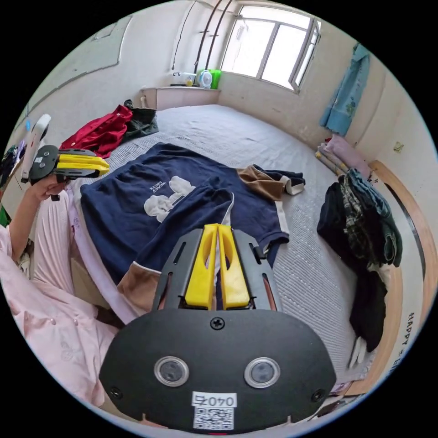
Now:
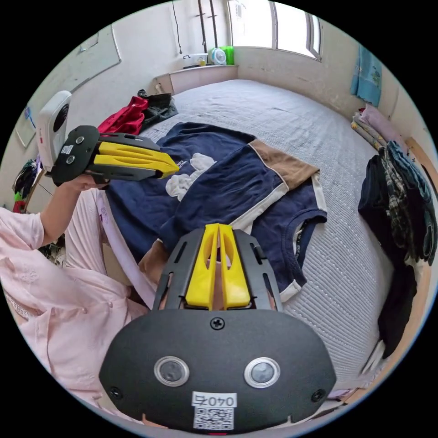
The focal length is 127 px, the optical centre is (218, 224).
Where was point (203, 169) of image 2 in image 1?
[181, 192]
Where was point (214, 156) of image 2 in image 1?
[191, 181]
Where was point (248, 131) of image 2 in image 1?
[222, 160]
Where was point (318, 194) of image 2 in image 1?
[281, 218]
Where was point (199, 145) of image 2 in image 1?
[178, 168]
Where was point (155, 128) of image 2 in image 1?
[135, 143]
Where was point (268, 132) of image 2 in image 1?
[240, 161]
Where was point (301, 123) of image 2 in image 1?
[269, 154]
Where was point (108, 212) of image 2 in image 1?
[81, 224]
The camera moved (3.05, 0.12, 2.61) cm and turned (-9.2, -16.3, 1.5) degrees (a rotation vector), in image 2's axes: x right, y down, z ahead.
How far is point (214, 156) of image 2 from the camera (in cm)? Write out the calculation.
Same point in image 1: (191, 181)
Lens distortion: too large to triangulate
Depth ≈ 34.1 cm
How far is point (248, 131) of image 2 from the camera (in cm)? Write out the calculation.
Same point in image 1: (222, 160)
Lens distortion: too large to triangulate
Depth ≈ 41.0 cm
